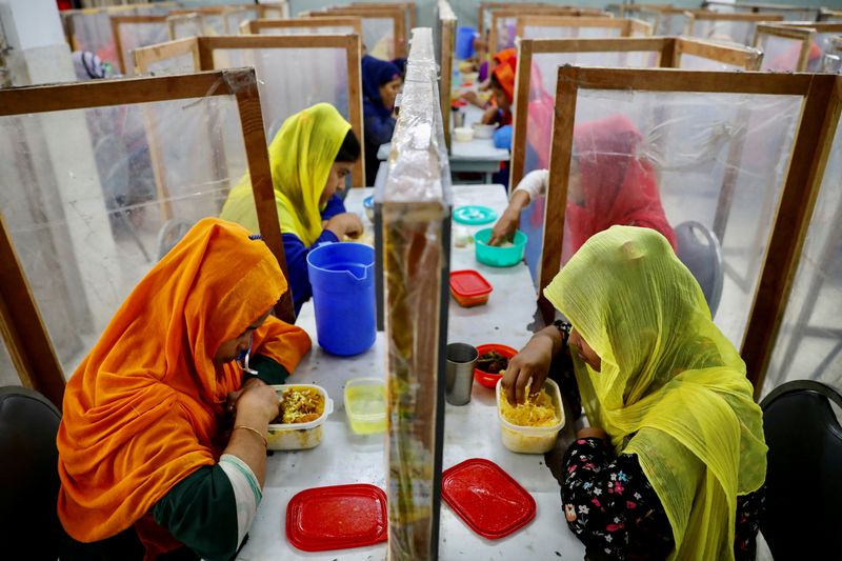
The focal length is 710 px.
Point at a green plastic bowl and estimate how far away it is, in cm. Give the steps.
Pixel: (497, 252)
Edges: (474, 245), (522, 252)
Apparent span = sqrt((522 - 474)^2 + (252 - 245)^2) = 49 px
Real span ≈ 13.4 cm
Distance from the camera = focal length * real span / apparent span = 710 * 13.4 / 49 = 194.2 cm
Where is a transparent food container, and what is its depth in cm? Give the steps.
Pixel: (532, 433)
Edges: (507, 447), (560, 398)
Apparent span = sqrt((560 - 507)^2 + (447 - 398)^2) = 72 px
Real span ≈ 12.6 cm
Distance from the camera = focal length * real span / apparent span = 710 * 12.6 / 72 = 124.2 cm
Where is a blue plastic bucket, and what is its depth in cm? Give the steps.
Pixel: (343, 297)
Edges: (339, 243), (348, 356)
Apparent span = sqrt((348 - 339)^2 + (356 - 243)^2) = 113 px
Real span ≈ 23.5 cm
Distance from the camera = focal length * real span / apparent span = 710 * 23.5 / 113 = 147.7 cm
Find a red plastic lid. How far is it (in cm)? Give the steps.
Pixel: (337, 517)
Edges: (286, 524), (386, 512)
Apparent span = sqrt((386 - 286)^2 + (524 - 512)^2) = 101 px
Real span ≈ 15.9 cm
Distance from the camera = focal length * real span / apparent span = 710 * 15.9 / 101 = 111.8 cm
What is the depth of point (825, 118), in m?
1.422
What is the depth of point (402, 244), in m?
0.716
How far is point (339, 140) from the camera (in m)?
1.940
